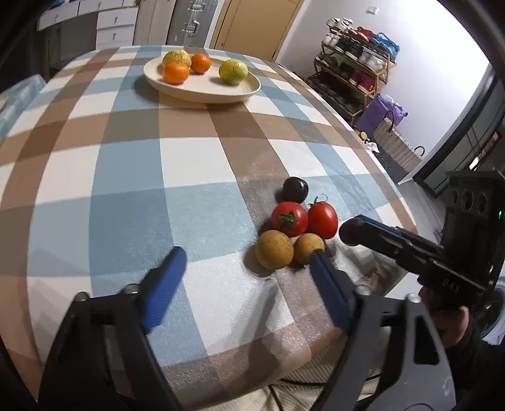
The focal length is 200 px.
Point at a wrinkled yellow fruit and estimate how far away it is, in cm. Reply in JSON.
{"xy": [274, 251], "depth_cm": 12.5}
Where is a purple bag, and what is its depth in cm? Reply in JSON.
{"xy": [374, 114], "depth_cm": 113.4}
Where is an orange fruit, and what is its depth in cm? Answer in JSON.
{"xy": [176, 71], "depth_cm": 23.3}
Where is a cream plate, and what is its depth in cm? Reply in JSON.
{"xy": [207, 87], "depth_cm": 27.6}
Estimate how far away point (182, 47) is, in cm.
42.1
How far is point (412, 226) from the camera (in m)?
0.268
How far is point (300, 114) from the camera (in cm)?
33.4
